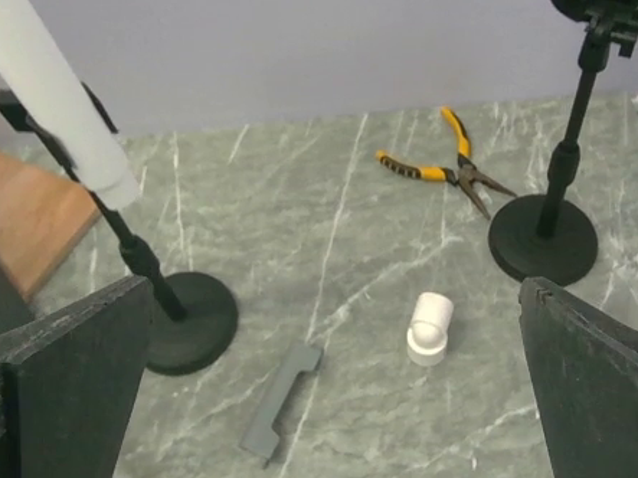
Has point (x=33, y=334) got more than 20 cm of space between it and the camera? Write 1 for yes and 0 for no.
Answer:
0
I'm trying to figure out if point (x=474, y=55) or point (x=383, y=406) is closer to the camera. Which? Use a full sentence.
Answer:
Depth-wise, of point (x=474, y=55) and point (x=383, y=406), the nearer is point (x=383, y=406).
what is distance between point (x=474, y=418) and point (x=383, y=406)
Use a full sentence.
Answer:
A straight line from point (x=474, y=418) to point (x=383, y=406) would be 8.2 cm long.
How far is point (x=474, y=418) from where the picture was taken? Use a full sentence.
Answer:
Point (x=474, y=418) lies at roughly 55.8 cm from the camera.
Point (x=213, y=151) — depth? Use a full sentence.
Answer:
Point (x=213, y=151) lies at roughly 77.3 cm from the camera.
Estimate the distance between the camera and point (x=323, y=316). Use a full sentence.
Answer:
The camera sees point (x=323, y=316) at a depth of 63.1 cm.
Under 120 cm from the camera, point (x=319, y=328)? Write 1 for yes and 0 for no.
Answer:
1
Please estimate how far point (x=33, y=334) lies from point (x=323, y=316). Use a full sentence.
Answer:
The estimated distance from point (x=323, y=316) to point (x=33, y=334) is 53.0 cm.
